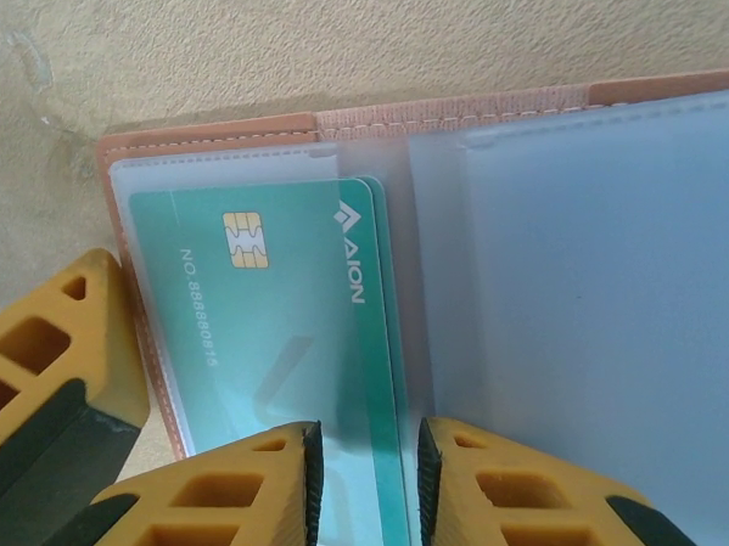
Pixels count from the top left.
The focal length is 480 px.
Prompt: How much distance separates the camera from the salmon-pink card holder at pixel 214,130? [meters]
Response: That's 0.10 meters.

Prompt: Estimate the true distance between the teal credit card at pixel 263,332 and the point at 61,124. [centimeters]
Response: Just about 7 centimeters.

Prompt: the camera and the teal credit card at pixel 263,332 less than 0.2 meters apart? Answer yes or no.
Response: yes

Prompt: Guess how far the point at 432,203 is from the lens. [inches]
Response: Close to 3 inches.

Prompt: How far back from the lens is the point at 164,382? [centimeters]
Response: About 12 centimeters from the camera.

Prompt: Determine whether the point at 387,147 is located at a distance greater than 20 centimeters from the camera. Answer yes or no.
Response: no

